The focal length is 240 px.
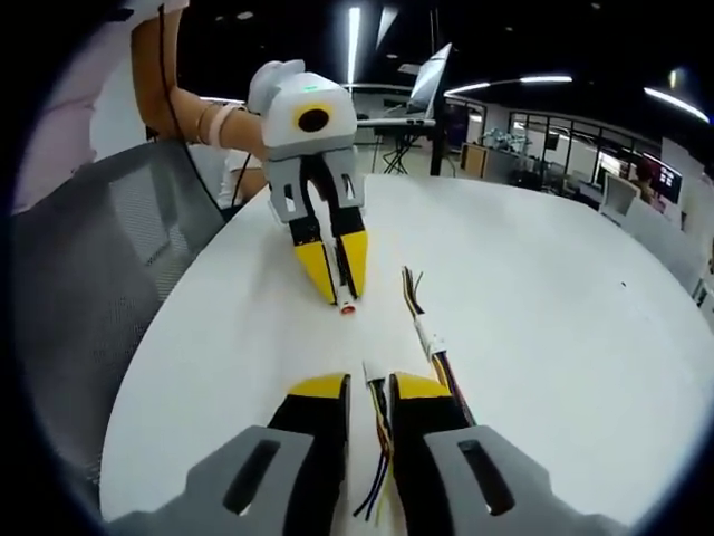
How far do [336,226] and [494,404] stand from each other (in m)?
0.167

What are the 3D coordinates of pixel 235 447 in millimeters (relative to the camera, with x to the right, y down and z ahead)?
(-37, 51, 46)

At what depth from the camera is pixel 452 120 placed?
15.489 ft

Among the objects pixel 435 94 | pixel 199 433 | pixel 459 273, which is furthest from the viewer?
pixel 435 94

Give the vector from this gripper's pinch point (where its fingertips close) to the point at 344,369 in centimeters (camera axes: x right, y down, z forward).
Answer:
(-2.4, 0.3, 0.6)

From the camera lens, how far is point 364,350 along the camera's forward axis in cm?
14.5

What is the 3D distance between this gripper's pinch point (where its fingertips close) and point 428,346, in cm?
3.3

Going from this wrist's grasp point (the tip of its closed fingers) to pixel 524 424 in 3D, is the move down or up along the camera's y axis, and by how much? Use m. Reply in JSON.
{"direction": "down", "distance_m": 0.034}

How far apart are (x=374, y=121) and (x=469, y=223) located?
39.8 centimetres

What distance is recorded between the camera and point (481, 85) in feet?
12.979

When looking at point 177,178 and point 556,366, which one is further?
point 177,178

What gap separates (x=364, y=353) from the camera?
0.143 meters

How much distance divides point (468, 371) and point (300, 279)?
0.508ft

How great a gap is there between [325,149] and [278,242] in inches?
5.06

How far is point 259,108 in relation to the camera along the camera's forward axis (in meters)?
0.141

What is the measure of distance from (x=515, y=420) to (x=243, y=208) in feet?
1.518

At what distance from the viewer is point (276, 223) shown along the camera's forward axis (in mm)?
312

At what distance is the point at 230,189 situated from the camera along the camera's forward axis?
30.91 inches

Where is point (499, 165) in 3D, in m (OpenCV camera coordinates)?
(2.820, -2.216, 4.043)

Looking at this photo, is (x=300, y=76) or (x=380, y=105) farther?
(x=380, y=105)

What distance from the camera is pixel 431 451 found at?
0.049 meters

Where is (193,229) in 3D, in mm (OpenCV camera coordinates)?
(-236, -57, 259)

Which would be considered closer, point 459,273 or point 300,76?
point 300,76

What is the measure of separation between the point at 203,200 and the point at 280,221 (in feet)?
0.707

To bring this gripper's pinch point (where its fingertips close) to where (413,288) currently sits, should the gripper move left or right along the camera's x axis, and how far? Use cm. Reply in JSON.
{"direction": "right", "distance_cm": 2.9}

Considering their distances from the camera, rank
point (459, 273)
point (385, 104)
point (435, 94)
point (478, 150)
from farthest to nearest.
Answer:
point (385, 104) → point (478, 150) → point (435, 94) → point (459, 273)

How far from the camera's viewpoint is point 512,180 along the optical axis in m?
4.141
